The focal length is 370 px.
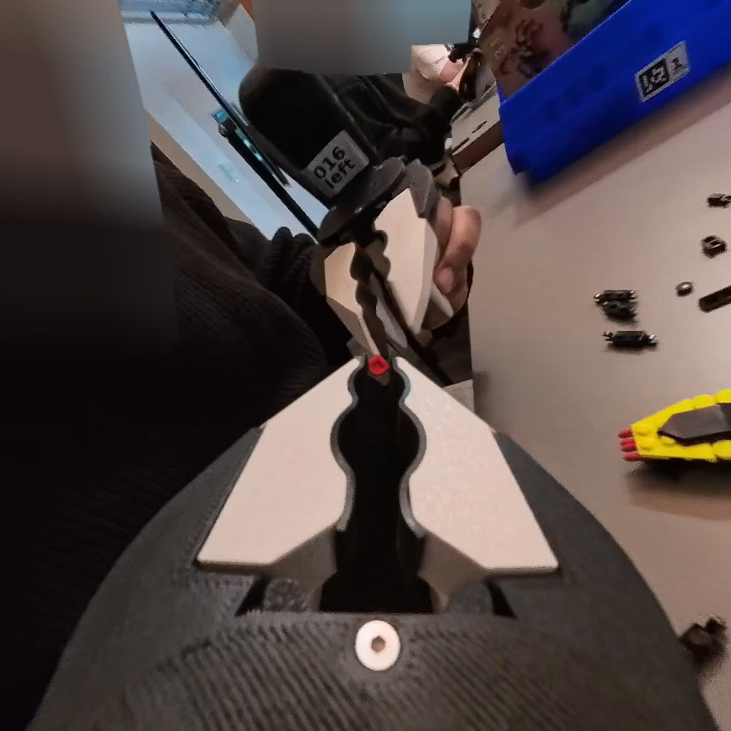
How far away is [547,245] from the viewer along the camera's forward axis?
0.359m

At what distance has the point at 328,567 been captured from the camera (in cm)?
6.9

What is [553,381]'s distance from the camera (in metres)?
0.241

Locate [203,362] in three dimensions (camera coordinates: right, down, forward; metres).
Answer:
(-0.101, 0.000, 0.239)

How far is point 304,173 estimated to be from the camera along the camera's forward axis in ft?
0.831

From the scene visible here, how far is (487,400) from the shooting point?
0.887 feet

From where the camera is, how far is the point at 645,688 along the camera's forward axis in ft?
0.146

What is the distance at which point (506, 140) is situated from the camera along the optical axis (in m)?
0.438

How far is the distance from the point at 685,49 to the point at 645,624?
1.735ft

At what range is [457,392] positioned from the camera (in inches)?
12.26

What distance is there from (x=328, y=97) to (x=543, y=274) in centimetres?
22.3

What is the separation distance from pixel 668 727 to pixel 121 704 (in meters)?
0.068

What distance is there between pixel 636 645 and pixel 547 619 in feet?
0.040

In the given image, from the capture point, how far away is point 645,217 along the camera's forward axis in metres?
0.291

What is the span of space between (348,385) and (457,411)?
34 millimetres

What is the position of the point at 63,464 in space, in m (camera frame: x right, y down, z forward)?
(-0.139, 0.047, 0.174)

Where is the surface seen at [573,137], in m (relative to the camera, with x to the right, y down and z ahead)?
(0.238, -0.255, 0.426)
